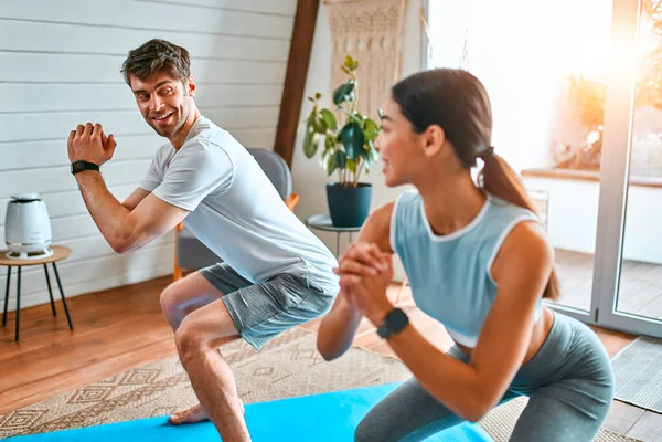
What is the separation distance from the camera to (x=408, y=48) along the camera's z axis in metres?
3.89

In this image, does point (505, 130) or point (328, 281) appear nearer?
point (328, 281)

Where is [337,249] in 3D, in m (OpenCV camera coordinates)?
(0.04, 0.17, 4.26)

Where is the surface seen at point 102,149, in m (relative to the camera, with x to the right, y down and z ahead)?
(-0.64, -0.20, 1.94)

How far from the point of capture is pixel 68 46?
3232 millimetres

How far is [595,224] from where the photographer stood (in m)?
3.54

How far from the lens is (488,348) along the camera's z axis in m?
1.20

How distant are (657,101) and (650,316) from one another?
100 cm

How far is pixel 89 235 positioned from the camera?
3.83 meters

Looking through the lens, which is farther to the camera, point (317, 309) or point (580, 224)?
point (580, 224)

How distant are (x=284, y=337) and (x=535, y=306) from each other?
83.8 inches

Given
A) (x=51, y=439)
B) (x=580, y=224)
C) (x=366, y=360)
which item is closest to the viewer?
(x=51, y=439)

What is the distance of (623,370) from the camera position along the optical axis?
9.32 ft

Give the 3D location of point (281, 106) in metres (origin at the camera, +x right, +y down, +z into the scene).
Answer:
(-0.32, -0.74, 4.48)

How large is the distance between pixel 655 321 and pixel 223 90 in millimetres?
2628

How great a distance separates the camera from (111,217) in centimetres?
188

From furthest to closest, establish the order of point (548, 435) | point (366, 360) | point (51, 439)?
point (366, 360), point (51, 439), point (548, 435)

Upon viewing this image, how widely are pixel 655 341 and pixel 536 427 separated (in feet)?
7.05

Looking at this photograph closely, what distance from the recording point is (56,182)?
353 centimetres

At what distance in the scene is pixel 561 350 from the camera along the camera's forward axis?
1410mm

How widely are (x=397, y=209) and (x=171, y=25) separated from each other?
2.59 meters

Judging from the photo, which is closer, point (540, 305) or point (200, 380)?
point (540, 305)

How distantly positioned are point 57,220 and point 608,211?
9.13ft
